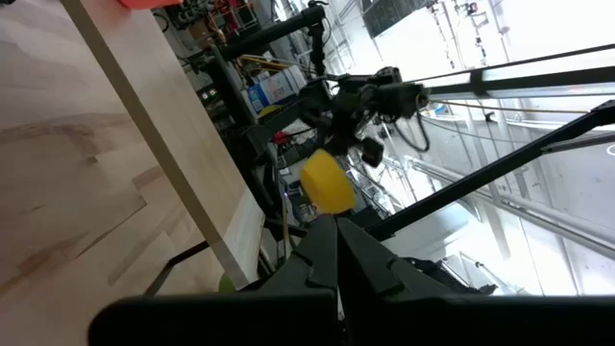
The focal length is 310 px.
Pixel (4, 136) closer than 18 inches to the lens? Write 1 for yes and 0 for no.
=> 1
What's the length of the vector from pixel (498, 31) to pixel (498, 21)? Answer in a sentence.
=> They're about 3.0 inches apart.
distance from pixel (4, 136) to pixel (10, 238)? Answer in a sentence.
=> It comes to 4.2 inches.
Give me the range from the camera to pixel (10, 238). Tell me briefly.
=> Depth: 9.6 inches.
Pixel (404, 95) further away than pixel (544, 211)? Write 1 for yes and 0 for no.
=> 0
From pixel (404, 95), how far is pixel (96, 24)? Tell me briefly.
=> Around 19.2 inches.
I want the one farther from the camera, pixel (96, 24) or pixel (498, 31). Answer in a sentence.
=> Pixel (498, 31) is more distant.
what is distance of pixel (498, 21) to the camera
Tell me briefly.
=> 96.1 inches or so.
